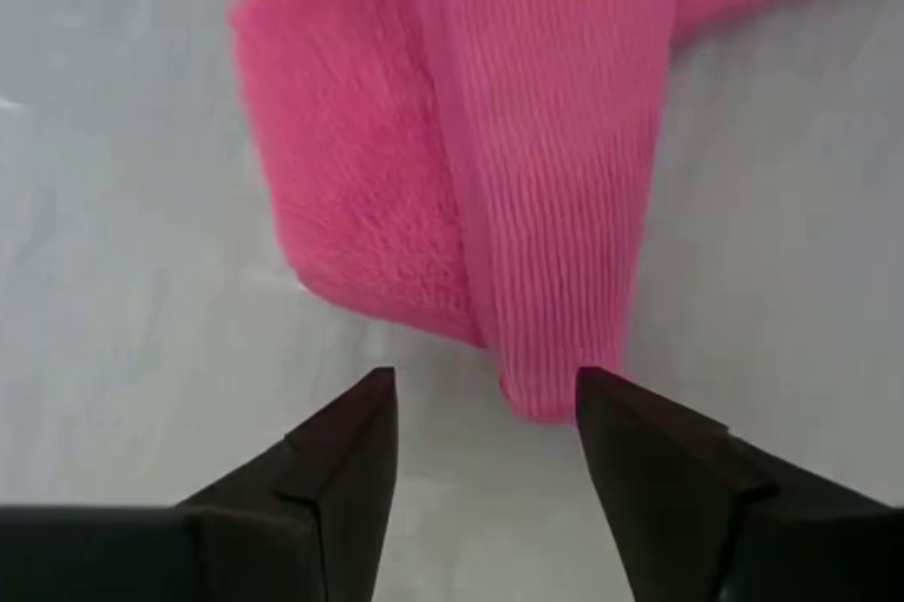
Operator: Forward gap along the gripper's pointing direction between gripper tips and the towel at x=466, y=168, in centimetres? Return JSON.
Robot: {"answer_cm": 3.6}
